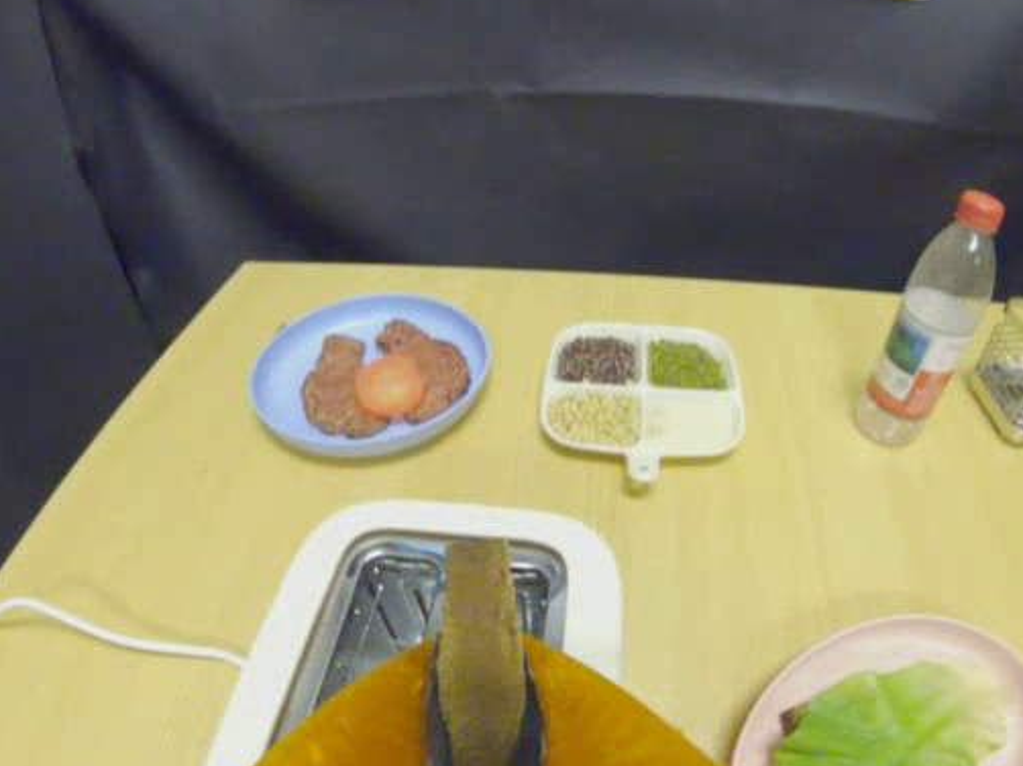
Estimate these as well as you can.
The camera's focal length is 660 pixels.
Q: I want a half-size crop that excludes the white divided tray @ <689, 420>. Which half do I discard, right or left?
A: right
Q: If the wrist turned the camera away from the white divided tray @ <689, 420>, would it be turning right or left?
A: left
